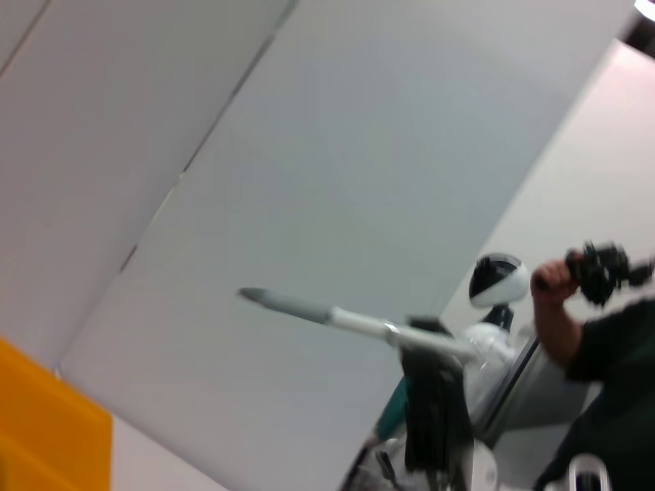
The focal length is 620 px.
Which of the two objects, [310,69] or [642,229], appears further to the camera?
[642,229]

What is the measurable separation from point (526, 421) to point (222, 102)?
1502mm

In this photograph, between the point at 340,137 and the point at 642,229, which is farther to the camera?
the point at 642,229

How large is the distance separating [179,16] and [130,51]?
0.235 ft

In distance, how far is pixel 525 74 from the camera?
2.682 feet

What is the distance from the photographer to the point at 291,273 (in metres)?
0.830

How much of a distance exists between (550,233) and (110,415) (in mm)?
2819

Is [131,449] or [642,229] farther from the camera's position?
[642,229]

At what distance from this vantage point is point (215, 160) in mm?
846

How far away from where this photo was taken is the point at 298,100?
33.13 inches

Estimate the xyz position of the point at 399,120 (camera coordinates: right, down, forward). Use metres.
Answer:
(0.105, -0.170, 0.828)

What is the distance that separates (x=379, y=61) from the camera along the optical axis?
83.5 centimetres

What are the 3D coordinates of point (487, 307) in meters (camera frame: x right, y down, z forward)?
(0.570, 0.202, 2.131)

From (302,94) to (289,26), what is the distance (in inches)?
3.77

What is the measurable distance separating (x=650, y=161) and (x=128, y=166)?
291.4cm

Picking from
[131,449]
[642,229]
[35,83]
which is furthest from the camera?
[642,229]

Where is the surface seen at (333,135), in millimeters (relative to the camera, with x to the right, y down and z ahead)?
(17, -151, 835)

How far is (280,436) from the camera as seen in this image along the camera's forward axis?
81.9 cm

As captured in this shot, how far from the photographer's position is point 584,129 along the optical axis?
305.7cm

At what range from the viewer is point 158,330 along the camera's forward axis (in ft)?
2.759

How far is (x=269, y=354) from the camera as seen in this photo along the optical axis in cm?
82.6

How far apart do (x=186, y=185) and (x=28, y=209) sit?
0.925ft

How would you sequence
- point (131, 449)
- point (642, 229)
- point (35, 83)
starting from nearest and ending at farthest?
point (35, 83)
point (131, 449)
point (642, 229)
